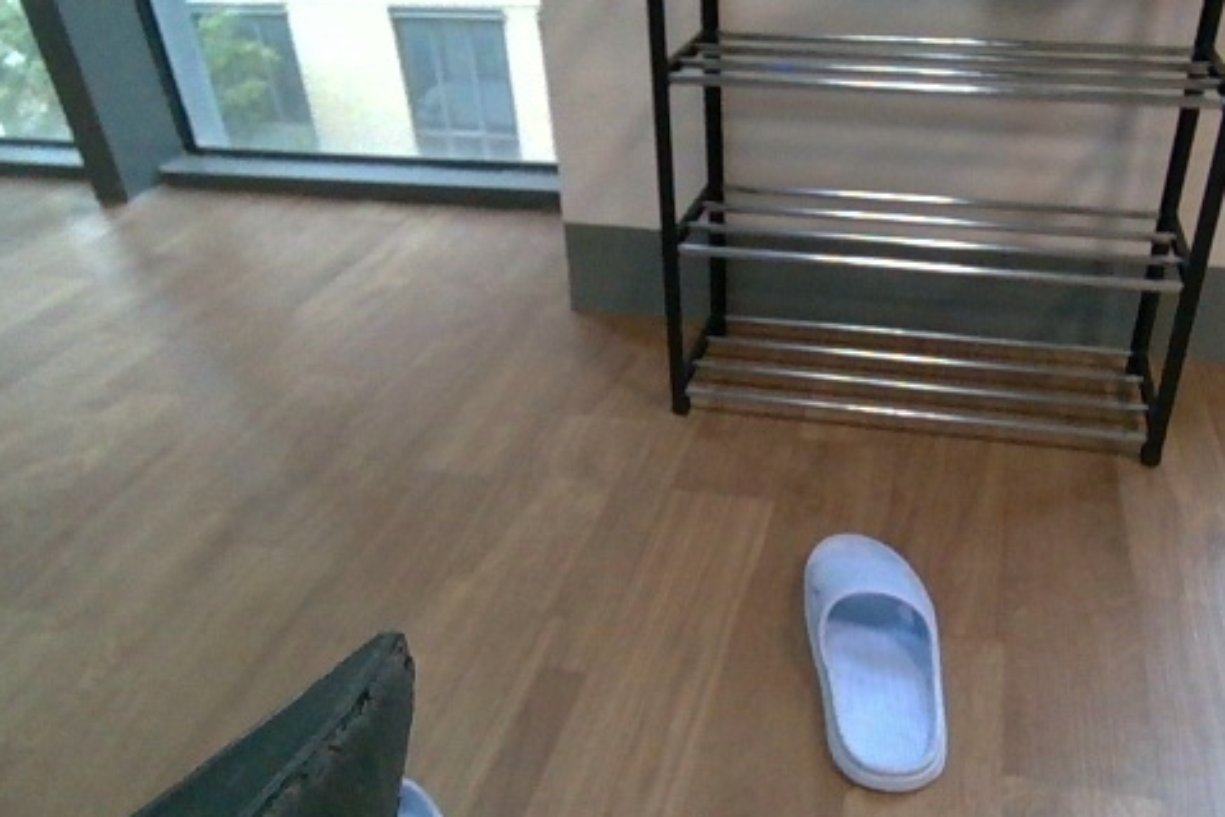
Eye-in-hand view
1. How about the slipper seen at (877, 663), does it exceed 20cm across? Return a boolean.
false
2. What's the z-distance of the slipper seen at (877, 663) from the camera? Reply in plain English.
80.5cm.
